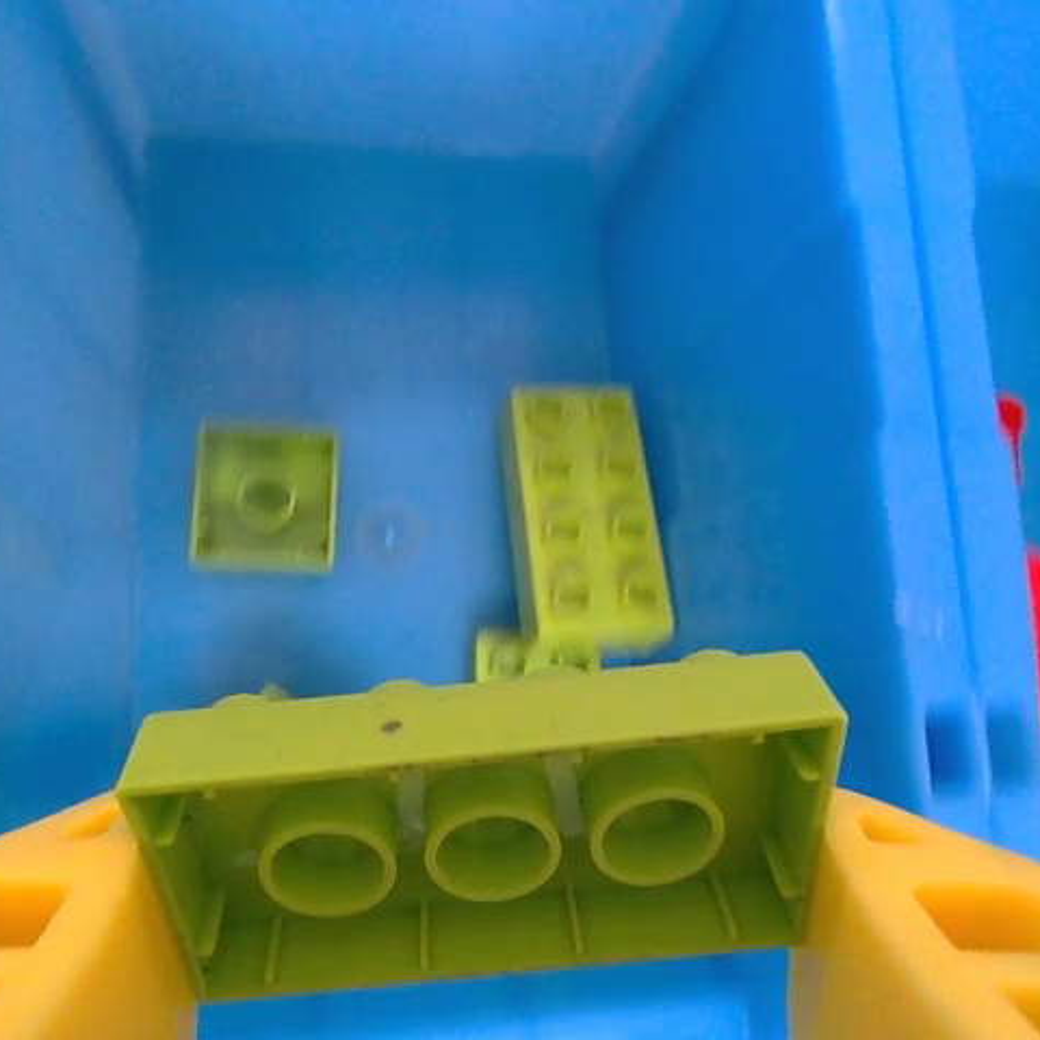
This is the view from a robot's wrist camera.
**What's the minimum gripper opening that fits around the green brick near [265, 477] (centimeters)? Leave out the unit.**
3.1

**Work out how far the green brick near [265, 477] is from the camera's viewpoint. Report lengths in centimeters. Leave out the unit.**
19.4

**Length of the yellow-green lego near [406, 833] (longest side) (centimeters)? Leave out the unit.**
6.3

